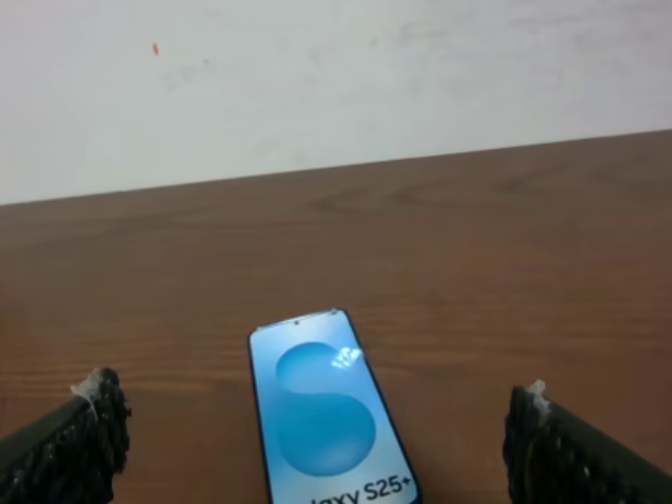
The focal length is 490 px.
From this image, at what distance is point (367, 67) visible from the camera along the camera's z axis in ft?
1.80

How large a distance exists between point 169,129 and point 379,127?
9.92 inches

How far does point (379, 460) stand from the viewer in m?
0.26

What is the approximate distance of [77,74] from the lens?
21.60 inches

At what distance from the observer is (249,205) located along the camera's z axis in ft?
1.80

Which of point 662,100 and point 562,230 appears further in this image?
point 662,100

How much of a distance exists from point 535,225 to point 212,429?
0.32 metres

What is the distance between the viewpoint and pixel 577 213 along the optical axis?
0.45m

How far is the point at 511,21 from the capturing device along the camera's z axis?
0.53 meters

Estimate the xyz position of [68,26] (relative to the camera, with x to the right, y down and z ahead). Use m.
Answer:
(-0.294, -0.248, 0.522)

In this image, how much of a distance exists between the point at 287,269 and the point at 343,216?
10.1cm

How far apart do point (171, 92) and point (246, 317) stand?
0.32 metres

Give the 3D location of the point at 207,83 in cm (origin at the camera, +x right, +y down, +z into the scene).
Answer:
(-14.8, -19.3, 55.5)

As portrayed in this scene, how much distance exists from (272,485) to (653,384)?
22.4cm

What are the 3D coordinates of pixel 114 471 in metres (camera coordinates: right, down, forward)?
(-0.045, 0.045, 0.098)

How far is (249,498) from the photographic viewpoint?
25.7 cm

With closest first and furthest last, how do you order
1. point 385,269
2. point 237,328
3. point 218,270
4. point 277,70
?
point 237,328, point 385,269, point 218,270, point 277,70

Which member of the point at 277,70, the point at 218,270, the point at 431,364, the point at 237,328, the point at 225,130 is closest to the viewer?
the point at 431,364

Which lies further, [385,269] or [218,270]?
[218,270]

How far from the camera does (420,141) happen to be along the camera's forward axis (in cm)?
59.4

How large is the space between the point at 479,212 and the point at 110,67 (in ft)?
1.43

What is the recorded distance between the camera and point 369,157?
60.5 cm

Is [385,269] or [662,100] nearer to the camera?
[385,269]
